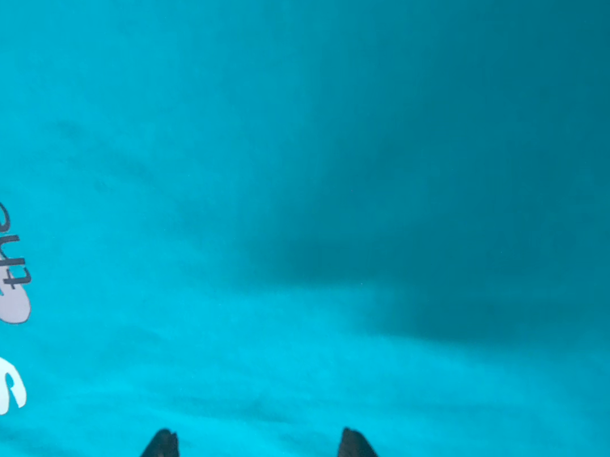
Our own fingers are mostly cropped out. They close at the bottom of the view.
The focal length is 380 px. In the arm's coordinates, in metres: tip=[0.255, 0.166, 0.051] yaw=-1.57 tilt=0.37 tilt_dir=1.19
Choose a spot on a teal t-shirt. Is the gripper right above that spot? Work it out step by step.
Teal t-shirt: pixel (246, 168)
Where the gripper would land: (290, 347)
Gap right in the image ≈ -0.014 m
Gap up in the image ≈ 0.057 m
Image right, in the arm's axes = (cos(yaw), sin(yaw)) = (cos(-1.57), sin(-1.57)) = (0.001, -1.000)
Image up, in the arm's axes = (-sin(yaw), cos(yaw)) = (1.000, 0.001)
Move = gap right × image right + gap up × image up = -0.014 × (0.001, -1.000) + 0.057 × (1.000, 0.001) = (0.057, 0.014) m
Goal = tip + move = (0.255, 0.166) + (0.057, 0.014) = (0.312, 0.180) m
Length of the move = √(0.057² + 0.014²) = 0.059 m
Lined up (within 0.02 m)? 0.059 ≥ 0.02, so no
